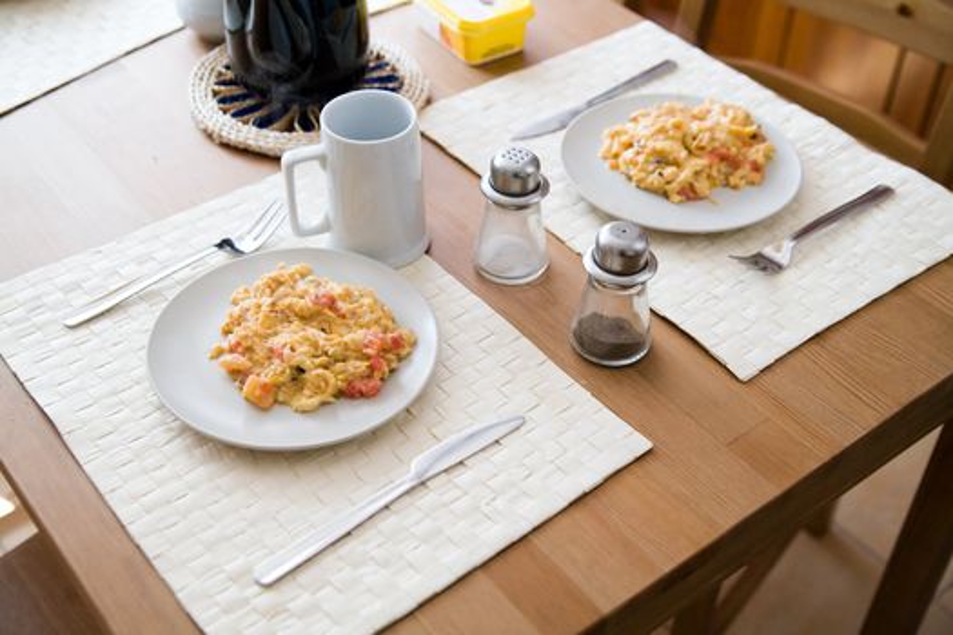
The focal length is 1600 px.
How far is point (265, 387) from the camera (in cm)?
109.5
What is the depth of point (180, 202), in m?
1.290
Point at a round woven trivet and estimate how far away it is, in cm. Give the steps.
Location: (282, 118)
Opposite edges: (193, 117), (425, 78)
Size in pixels = √((425 - 193)² + (117 - 78)²) = 235 px
Real size ≈ 20.4 cm
Distance = focal length · real size / size in pixels = 1600 · 20.4 / 235 = 138.9 cm
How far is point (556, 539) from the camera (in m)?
1.041
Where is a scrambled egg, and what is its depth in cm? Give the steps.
Location: (309, 340)
Opposite edges: (216, 345), (412, 343)
Size in pixels = √((412 - 216)² + (345 - 343)²) = 196 px
Real size ≈ 13.7 cm
Distance = focal length · real size / size in pixels = 1600 · 13.7 / 196 = 111.8 cm
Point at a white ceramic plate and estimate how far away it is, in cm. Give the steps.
Location: (278, 423)
Opposite edges: (151, 369), (434, 340)
Size in pixels = √((434 - 151)² + (369 - 340)²) = 284 px
Real size ≈ 19.8 cm
Distance = focal length · real size / size in pixels = 1600 · 19.8 / 284 = 111.5 cm
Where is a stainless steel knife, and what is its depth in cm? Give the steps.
Location: (385, 496)
Opposite edges: (255, 579), (520, 416)
Size in pixels = √((520 - 255)² + (579 - 416)²) = 311 px
Real size ≈ 20.6 cm
Distance = focal length · real size / size in pixels = 1600 · 20.6 / 311 = 106.0 cm
